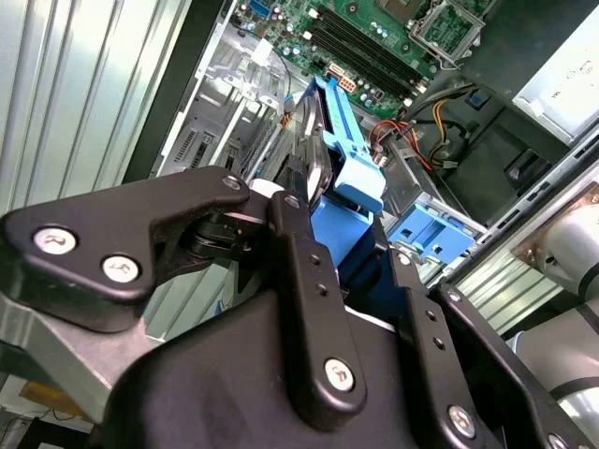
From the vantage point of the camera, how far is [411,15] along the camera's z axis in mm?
397

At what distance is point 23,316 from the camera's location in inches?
2.40

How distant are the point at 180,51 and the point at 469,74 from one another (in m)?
0.294

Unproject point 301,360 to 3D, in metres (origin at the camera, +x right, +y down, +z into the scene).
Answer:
(0.001, 0.024, 0.064)

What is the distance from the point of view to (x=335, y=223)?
0.423ft

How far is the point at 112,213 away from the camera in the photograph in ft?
0.244

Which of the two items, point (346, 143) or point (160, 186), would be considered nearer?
point (160, 186)

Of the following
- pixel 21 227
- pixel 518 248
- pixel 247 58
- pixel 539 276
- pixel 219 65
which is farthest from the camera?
pixel 539 276

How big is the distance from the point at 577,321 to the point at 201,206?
1.928ft

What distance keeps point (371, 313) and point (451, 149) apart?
44.2cm

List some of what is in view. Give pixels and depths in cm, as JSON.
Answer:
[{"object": "green motherboard", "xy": [373, 37], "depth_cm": 41.1}, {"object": "fixed blue plastic bracket", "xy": [432, 238], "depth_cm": 38.0}]

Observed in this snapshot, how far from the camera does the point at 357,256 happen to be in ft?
0.431

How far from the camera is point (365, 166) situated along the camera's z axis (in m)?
0.137

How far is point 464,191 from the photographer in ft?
1.489

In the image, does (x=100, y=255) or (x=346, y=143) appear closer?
(x=100, y=255)

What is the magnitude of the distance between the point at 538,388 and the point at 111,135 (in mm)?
525

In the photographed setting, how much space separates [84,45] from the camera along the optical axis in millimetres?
425

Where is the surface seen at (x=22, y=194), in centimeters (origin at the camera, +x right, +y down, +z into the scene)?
(-40.1, -4.1, 53.5)
